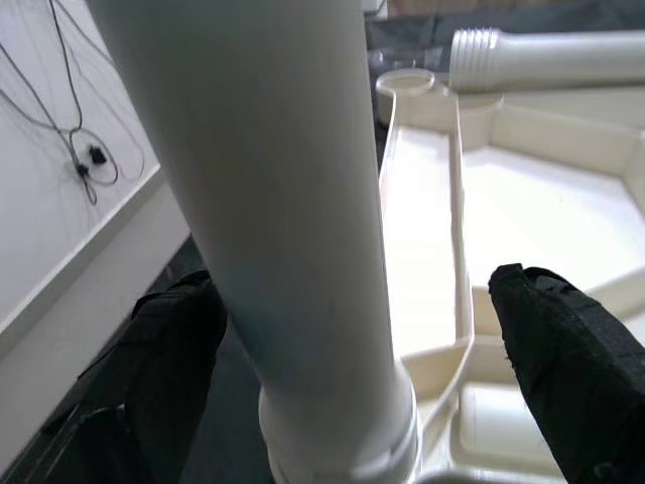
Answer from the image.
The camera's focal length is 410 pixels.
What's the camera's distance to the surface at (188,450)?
approximately 0.074 metres
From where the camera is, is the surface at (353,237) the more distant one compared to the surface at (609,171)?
no
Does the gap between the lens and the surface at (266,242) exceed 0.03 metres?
yes
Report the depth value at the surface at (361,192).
approximately 0.071 metres
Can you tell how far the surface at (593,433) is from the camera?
approximately 0.064 metres
